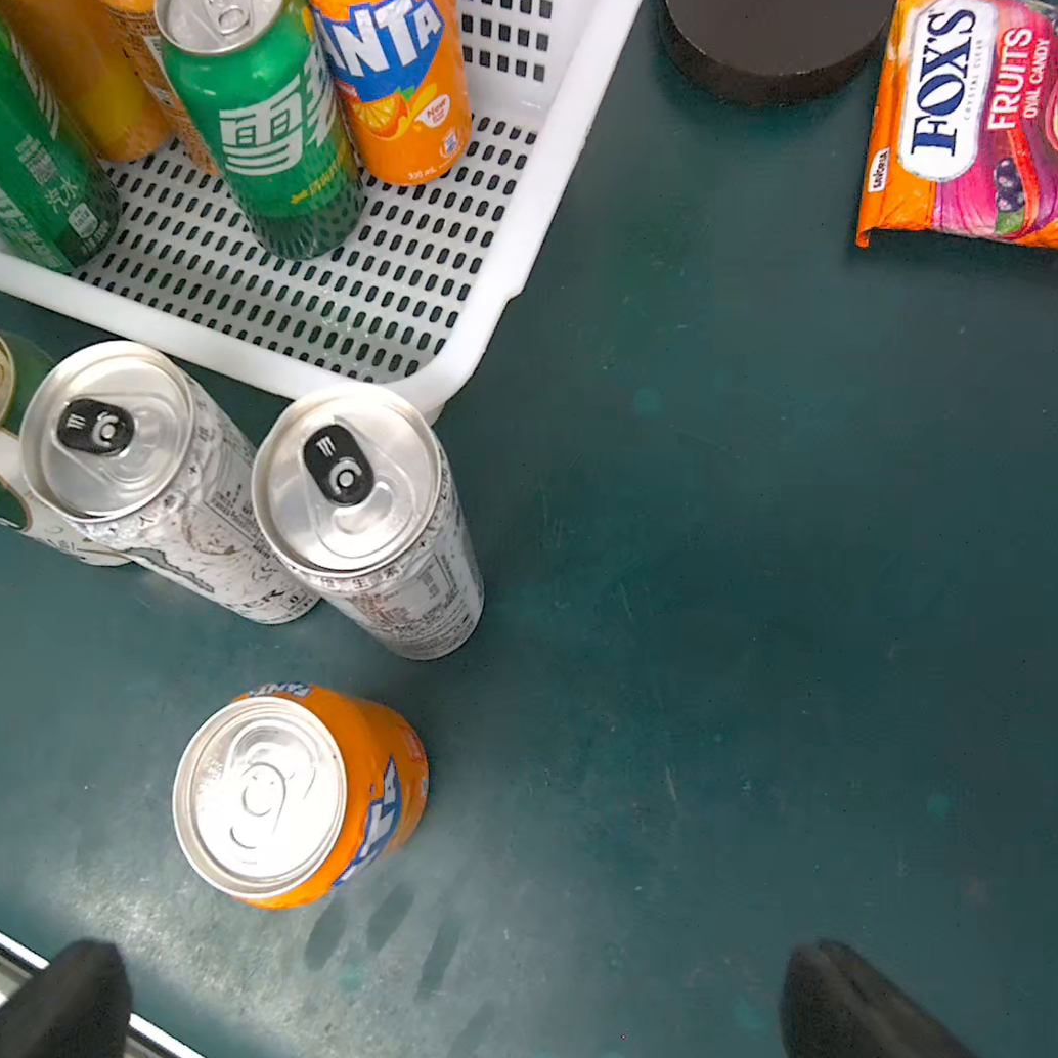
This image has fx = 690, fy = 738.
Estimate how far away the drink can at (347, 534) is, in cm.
19.6
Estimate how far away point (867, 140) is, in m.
0.370
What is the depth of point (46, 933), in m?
0.319
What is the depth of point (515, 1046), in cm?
29.0
